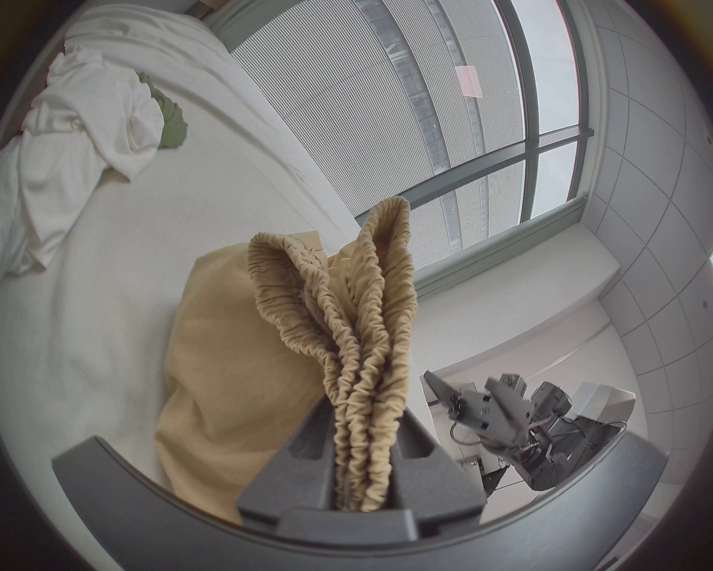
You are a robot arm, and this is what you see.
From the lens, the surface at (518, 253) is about 169.8 centimeters away.
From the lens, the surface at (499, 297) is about 167.0 centimeters away.
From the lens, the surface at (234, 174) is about 27.2 centimeters away.
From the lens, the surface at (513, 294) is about 162.4 centimeters away.
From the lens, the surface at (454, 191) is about 122.3 centimeters away.
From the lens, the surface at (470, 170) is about 112.0 centimeters away.
